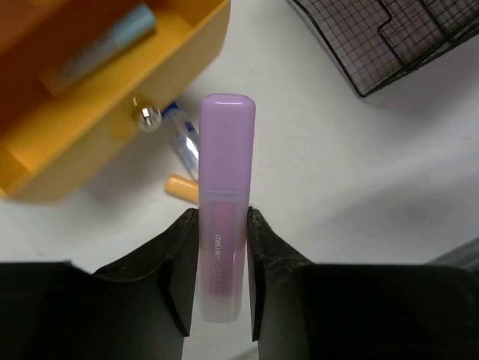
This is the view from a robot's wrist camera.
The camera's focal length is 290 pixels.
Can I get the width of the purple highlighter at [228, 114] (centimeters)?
2.2cm
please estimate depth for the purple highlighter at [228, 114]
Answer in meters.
0.121m
